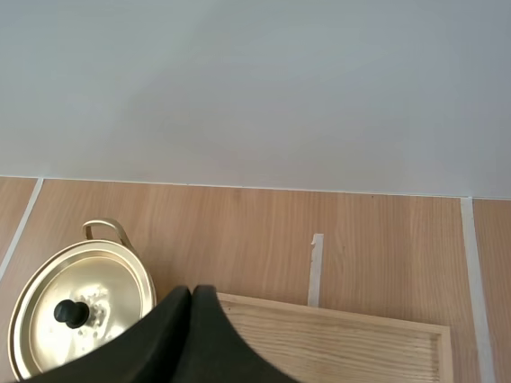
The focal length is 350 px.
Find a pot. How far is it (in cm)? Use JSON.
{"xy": [76, 307], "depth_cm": 35.5}
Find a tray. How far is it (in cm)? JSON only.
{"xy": [346, 356], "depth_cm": 35.3}
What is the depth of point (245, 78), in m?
0.293
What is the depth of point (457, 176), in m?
0.368
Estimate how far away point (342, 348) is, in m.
0.357
